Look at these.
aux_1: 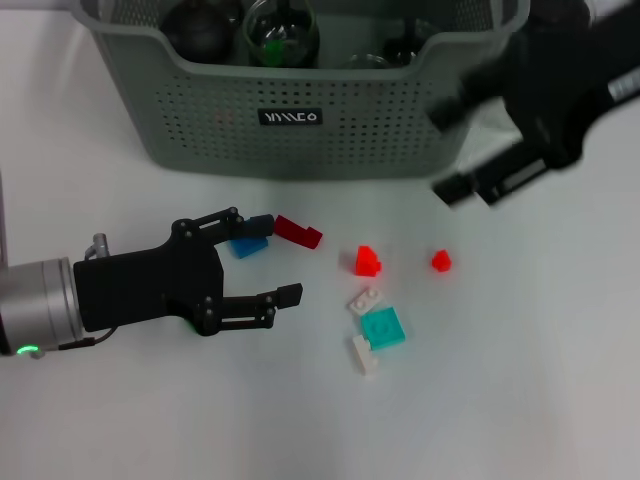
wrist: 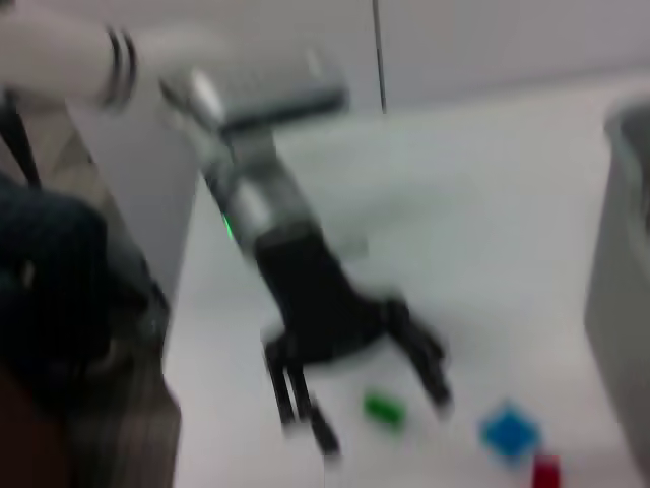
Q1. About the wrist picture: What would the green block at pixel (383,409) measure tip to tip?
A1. 32 mm

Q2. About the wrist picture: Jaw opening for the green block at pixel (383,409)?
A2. 19 mm

